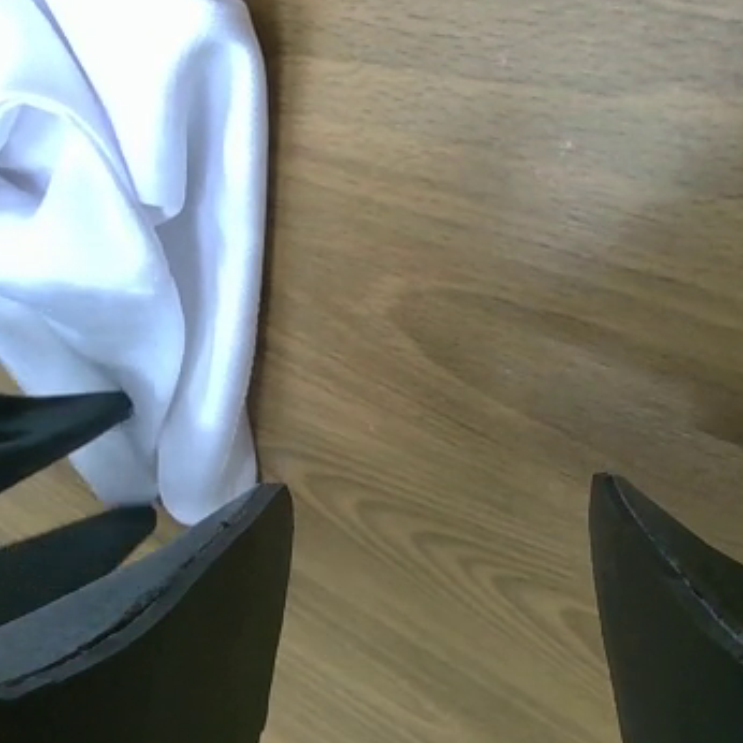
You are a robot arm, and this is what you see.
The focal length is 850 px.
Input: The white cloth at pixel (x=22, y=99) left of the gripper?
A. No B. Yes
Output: B.
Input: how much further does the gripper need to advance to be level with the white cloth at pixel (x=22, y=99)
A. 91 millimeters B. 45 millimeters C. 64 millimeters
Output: A.
